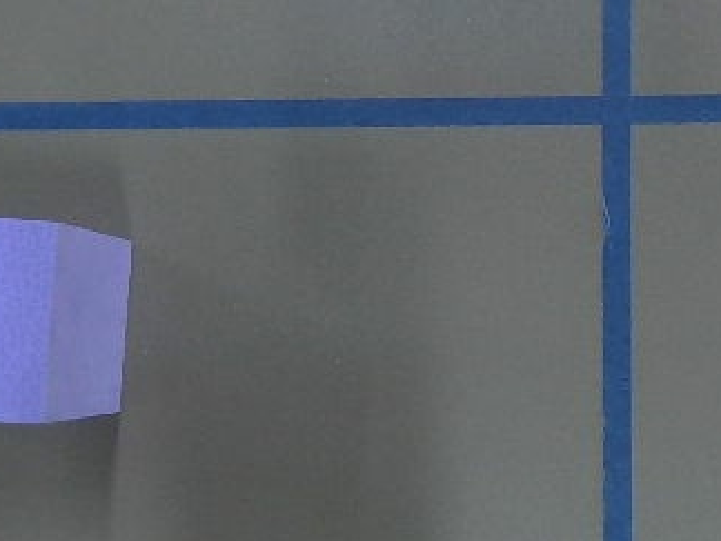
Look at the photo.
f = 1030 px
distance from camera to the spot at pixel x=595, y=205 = 35.3 cm
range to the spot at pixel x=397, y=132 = 36.5 cm
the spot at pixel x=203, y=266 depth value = 37.2 cm
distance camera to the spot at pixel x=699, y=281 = 34.6 cm
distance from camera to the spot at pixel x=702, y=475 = 34.2 cm
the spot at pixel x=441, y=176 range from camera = 36.1 cm
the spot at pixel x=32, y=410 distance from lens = 31.4 cm
